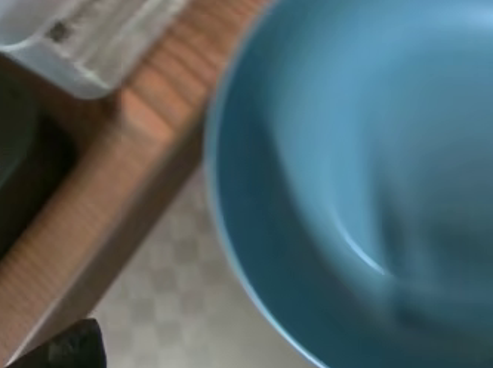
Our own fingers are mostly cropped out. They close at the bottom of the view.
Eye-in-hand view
| fingertip-to-blue plate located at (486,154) lateral offset | right by 8.4 centimetres |
| the blue plate distance along gripper axis | 14.1 centimetres |
